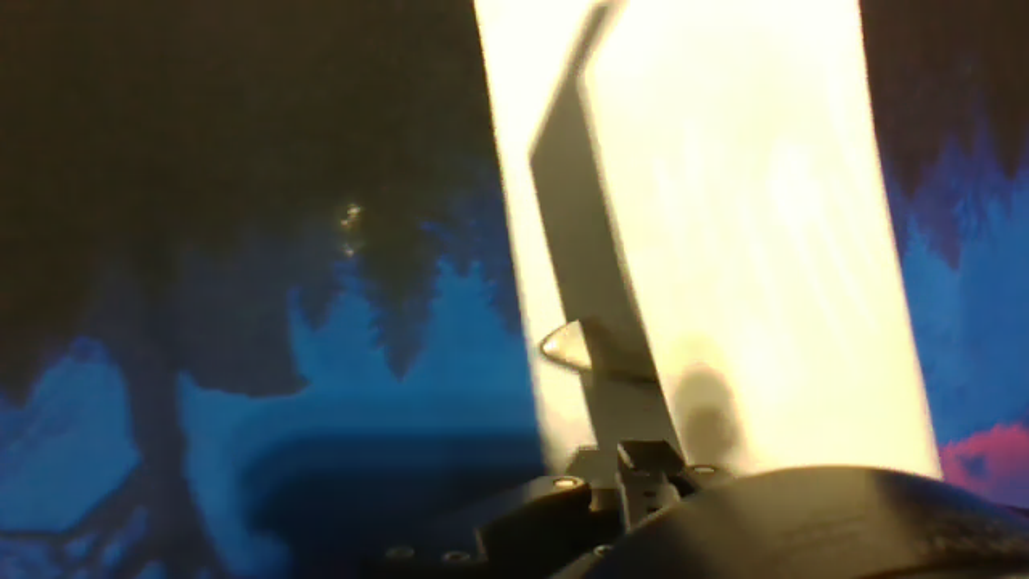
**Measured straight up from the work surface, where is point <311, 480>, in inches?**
0

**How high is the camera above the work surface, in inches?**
9

